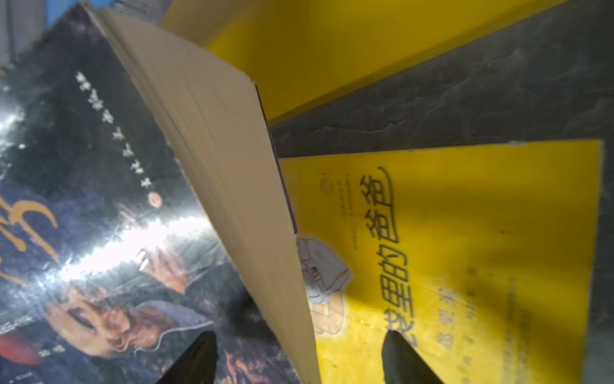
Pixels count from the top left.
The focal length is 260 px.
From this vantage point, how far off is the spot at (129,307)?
about 10.8 centimetres
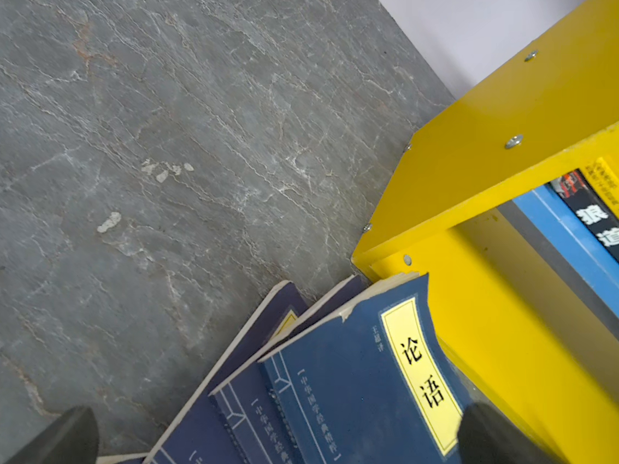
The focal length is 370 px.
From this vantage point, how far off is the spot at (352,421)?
about 22.1 centimetres
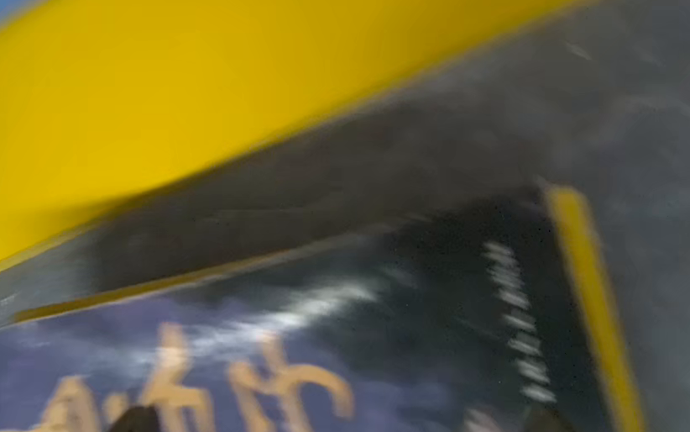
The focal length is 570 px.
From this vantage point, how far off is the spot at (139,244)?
about 24.5 centimetres
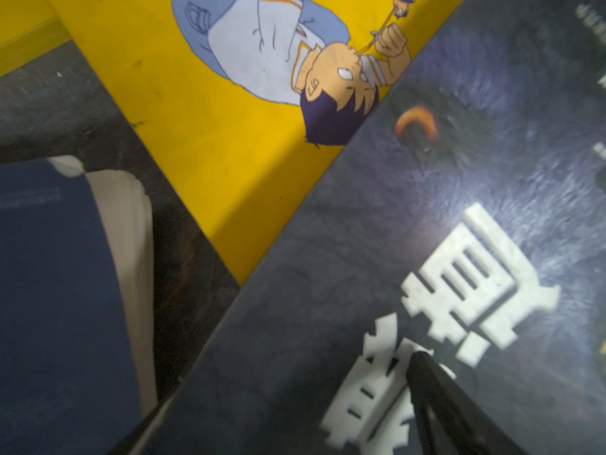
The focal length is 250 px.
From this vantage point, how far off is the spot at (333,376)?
about 7.6 centimetres
